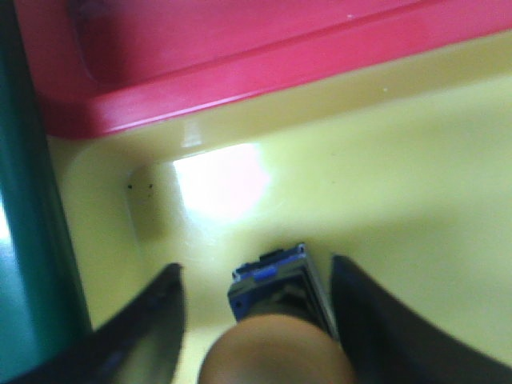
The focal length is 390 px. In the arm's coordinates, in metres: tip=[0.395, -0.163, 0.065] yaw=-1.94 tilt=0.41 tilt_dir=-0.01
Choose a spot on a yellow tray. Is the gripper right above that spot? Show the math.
Yellow tray: pixel (379, 164)
Spot straight below the gripper: (260, 290)
Offset right in the picture ≈ 0.044 m
Offset up in the picture ≈ 0.039 m
Picture right, in the arm's axes = (cos(yaw), sin(yaw)) = (cos(-1.94), sin(-1.94)) = (-0.361, -0.933)
Picture up, in the arm's axes = (-sin(yaw), cos(yaw)) = (0.933, -0.361)
Move = offset right × picture right + offset up × picture up = 0.044 × (-0.361, -0.933) + 0.039 × (0.933, -0.361) = (0.021, -0.055) m
Target = tip + move = (0.395, -0.163) + (0.021, -0.055) = (0.416, -0.218) m
Length of the move = √(0.021² + (-0.055)²) = 0.059 m
Lined up (within 0.02 m)? 0.059 ≥ 0.02, so no
